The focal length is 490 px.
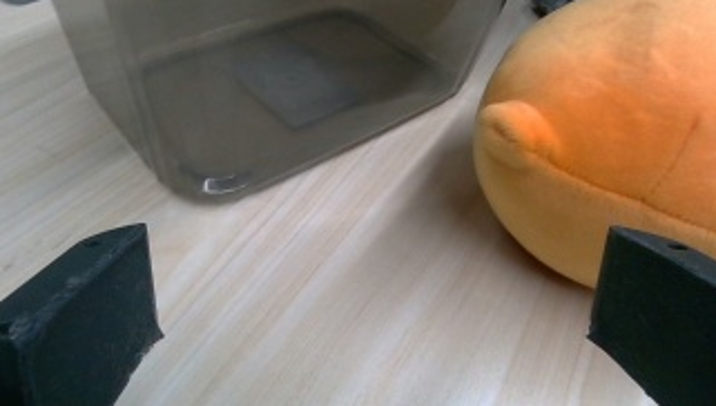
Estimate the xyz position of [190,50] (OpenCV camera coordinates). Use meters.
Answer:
(-0.056, -0.051, 0.158)

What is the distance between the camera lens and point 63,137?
23.1 centimetres

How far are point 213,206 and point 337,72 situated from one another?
0.08 metres

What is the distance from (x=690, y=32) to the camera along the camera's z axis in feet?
0.51

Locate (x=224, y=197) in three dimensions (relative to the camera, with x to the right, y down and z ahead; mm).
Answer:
(-61, -3, 216)

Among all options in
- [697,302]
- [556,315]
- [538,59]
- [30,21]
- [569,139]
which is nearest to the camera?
[697,302]

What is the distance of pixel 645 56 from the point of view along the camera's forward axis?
0.513 feet

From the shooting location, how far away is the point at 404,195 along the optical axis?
237 mm

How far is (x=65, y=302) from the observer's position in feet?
0.20

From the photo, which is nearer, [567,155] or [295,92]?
[567,155]

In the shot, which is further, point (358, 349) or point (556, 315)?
point (556, 315)

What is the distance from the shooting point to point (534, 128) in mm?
160

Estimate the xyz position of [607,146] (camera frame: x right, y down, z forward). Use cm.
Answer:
(7.6, -1.7, 15.3)

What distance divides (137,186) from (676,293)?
8.21 inches

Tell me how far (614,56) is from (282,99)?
4.67 inches

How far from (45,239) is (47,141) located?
0.204ft

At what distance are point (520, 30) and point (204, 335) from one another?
31.8 centimetres

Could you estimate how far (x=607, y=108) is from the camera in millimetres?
154

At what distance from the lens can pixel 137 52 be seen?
158mm

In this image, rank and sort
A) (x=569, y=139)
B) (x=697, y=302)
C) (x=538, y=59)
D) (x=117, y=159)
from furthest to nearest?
1. (x=117, y=159)
2. (x=538, y=59)
3. (x=569, y=139)
4. (x=697, y=302)

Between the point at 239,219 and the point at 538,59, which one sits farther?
the point at 239,219

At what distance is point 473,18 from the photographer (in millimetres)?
249

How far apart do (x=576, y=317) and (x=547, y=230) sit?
2.10 inches
